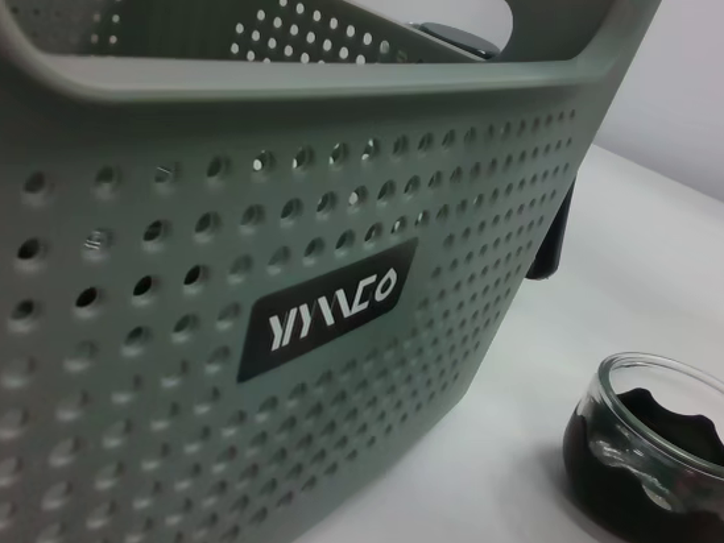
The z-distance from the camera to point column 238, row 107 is 4.7 inches.
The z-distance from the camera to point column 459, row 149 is 7.5 inches.
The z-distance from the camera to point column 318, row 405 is 7.9 inches.
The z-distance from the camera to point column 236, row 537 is 7.9 inches.
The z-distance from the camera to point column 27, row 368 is 4.7 inches.
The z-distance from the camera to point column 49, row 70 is 3.6 inches.
